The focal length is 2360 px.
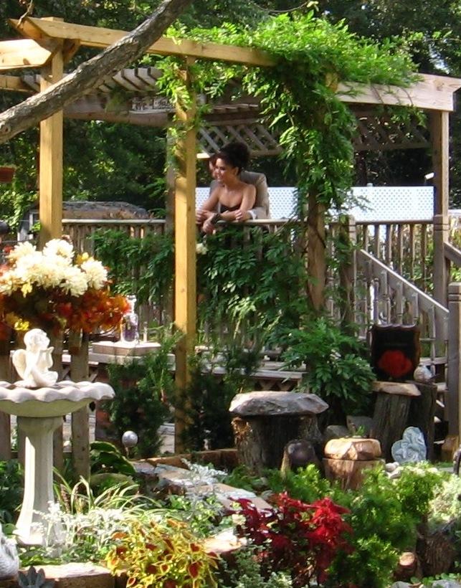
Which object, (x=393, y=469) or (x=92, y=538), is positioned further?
(x=393, y=469)

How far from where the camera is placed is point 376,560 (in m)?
10.8

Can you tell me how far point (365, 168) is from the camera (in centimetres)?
4926

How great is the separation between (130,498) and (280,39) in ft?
22.5

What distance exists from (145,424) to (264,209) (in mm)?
3905

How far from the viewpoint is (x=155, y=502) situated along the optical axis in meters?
12.1

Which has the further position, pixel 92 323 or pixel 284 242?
pixel 284 242

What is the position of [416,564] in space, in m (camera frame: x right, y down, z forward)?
(0.97, 1.41, 12.31)

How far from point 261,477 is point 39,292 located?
260cm

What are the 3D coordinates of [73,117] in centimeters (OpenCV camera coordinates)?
(-145, -164, 2187)

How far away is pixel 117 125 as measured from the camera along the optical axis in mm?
43193

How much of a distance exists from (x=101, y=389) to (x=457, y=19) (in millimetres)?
40425

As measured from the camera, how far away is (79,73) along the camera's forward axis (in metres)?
8.89

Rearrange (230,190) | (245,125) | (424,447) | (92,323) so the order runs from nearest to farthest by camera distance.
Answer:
(92,323)
(424,447)
(230,190)
(245,125)

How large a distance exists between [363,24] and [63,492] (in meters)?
39.6

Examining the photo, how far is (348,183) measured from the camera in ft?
59.8

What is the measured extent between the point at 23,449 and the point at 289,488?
1.62 m

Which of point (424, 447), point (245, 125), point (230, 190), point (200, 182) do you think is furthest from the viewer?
point (200, 182)

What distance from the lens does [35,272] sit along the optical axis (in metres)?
12.8

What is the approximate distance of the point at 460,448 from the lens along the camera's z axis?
47.4 ft

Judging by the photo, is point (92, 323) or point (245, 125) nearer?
point (92, 323)

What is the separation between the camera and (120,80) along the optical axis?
1862 cm

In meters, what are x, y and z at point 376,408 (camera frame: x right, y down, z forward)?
(1.05, 0.83, 17.05)
